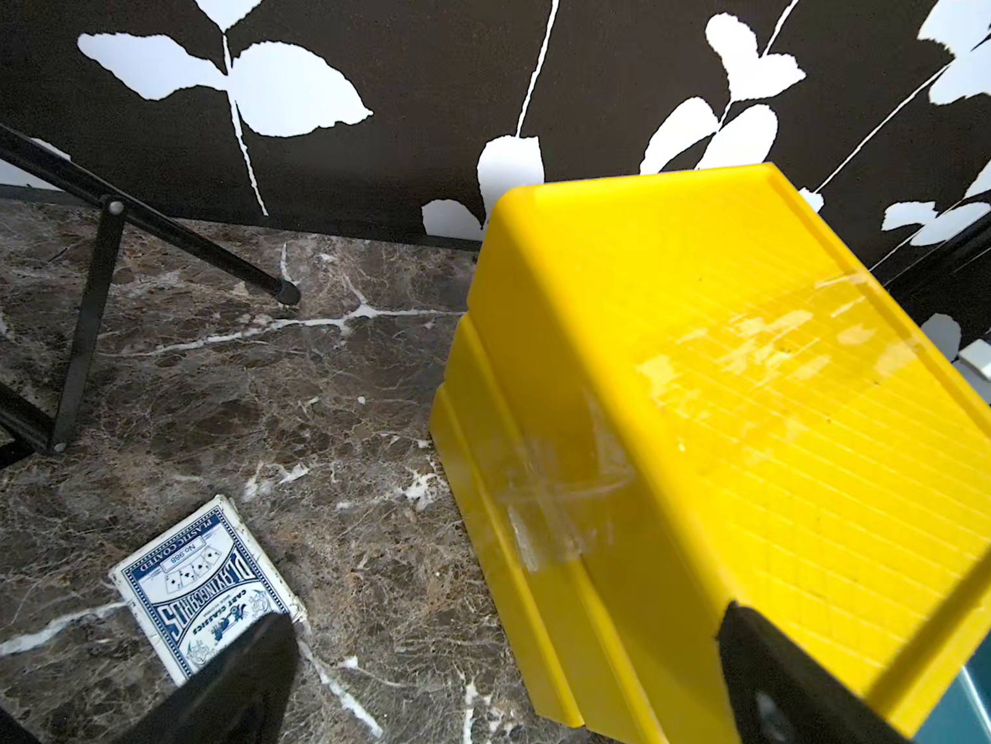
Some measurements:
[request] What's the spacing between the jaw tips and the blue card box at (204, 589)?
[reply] roughly 24.8 centimeters
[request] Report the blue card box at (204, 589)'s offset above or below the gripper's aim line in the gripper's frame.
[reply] 13.2 centimeters down
